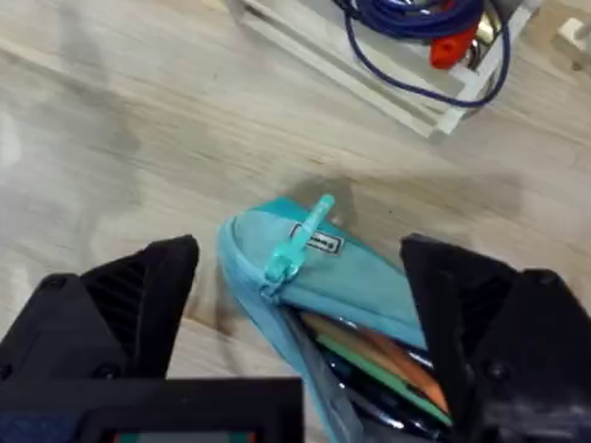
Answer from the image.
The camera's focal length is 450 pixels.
- Tell me which of the spot at pixel (x=587, y=48) and the bag @ (x=326, y=289) is more distant from the lens.
- The spot at pixel (x=587, y=48) is more distant.
- Tell me which of the spot at pixel (x=484, y=382) and the spot at pixel (x=272, y=298) is more distant from the lens.
- The spot at pixel (x=272, y=298) is more distant.
- Tell me which of the spot at pixel (x=59, y=83) and the spot at pixel (x=543, y=368) is more distant from the lens.
- The spot at pixel (x=59, y=83) is more distant.
- Tell me which of the spot at pixel (x=366, y=212) and the spot at pixel (x=308, y=345) is more distant from the lens.
- The spot at pixel (x=366, y=212) is more distant.
